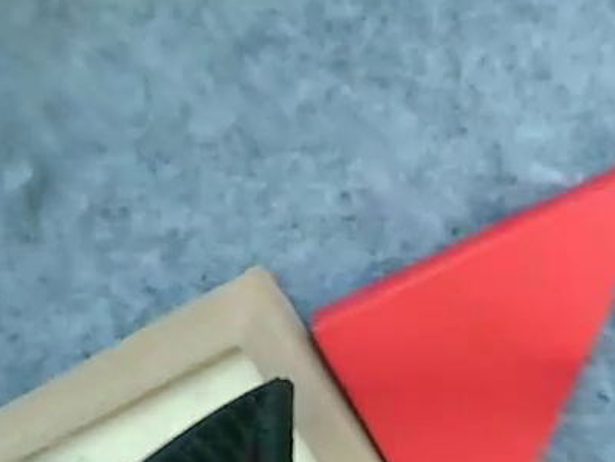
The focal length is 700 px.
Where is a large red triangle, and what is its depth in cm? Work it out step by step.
Location: (459, 354)
Edges: (376, 284), (577, 377)
Span in the image = √((577 - 376)² + (377 - 284)²) = 221 px
Actual span ≈ 4.0 cm
Distance from the camera = focal length · actual span / span in the image = 700 · 4.0 / 221 = 12.7 cm
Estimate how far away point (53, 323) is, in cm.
14.7
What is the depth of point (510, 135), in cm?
12.2
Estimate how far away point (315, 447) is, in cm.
13.9
